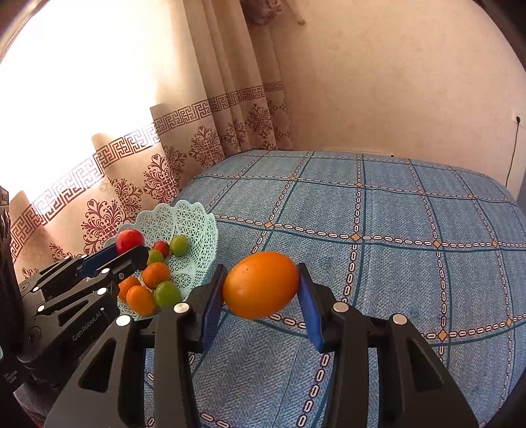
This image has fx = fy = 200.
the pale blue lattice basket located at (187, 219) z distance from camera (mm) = 296
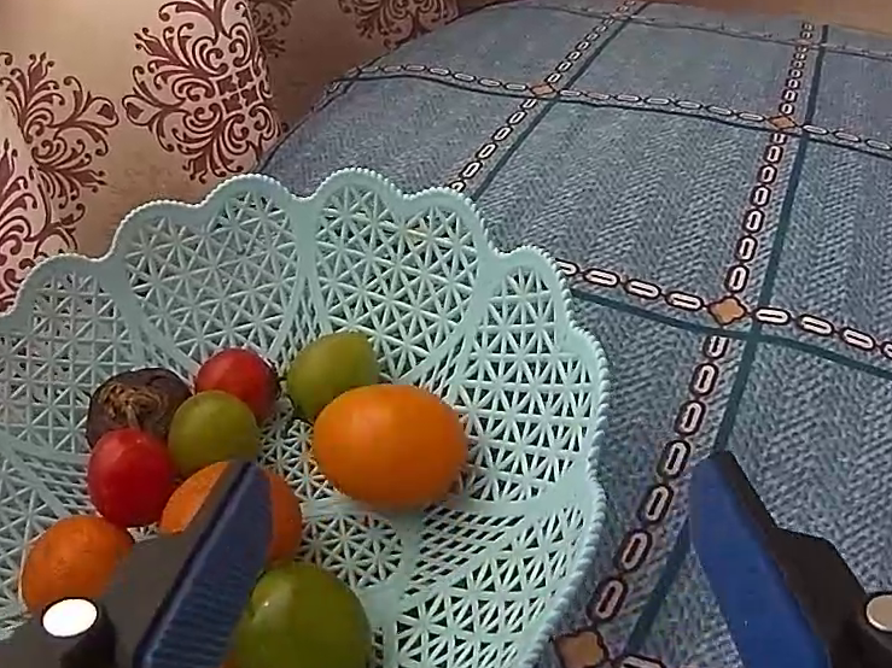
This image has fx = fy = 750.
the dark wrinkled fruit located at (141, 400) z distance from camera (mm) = 215
